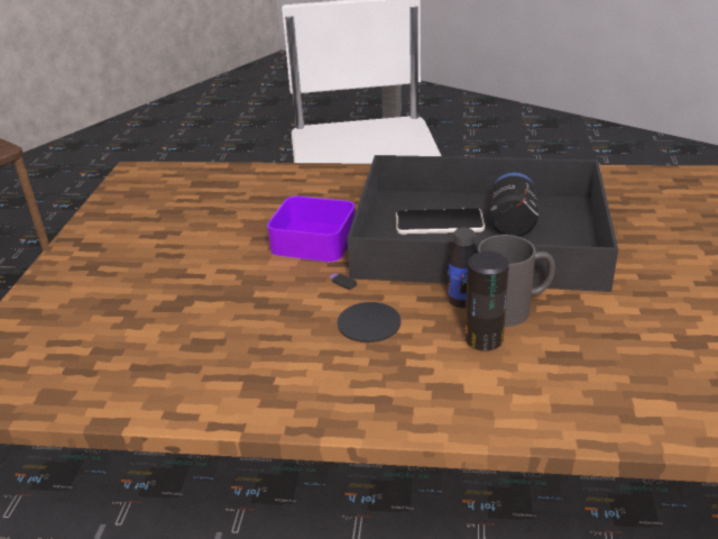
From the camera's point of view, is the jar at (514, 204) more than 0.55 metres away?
Yes.
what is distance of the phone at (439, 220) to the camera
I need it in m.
1.3 metres.
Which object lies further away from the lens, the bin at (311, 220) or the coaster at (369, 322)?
The bin.
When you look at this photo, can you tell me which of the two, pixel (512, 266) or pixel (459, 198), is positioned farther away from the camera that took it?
Pixel (459, 198).
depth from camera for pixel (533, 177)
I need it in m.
1.4 metres.
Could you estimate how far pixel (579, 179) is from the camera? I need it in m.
1.4 metres.
